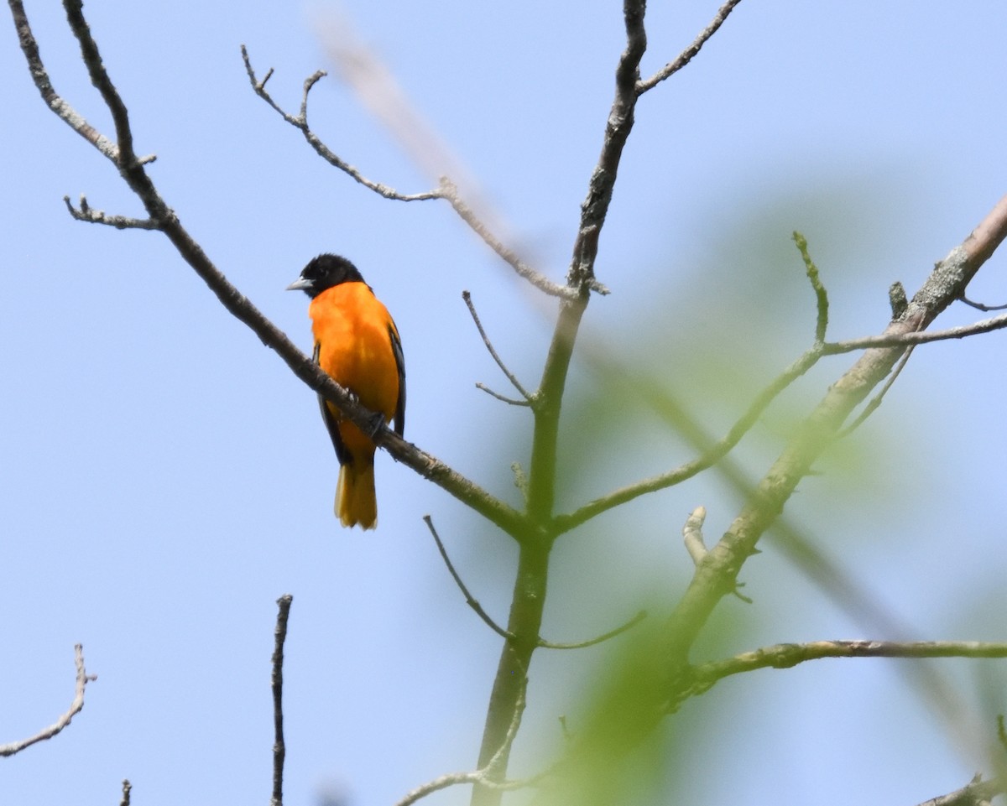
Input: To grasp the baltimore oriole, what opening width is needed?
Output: Roughly 2.1 in.
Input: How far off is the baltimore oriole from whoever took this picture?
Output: Roughly 45.6 in.
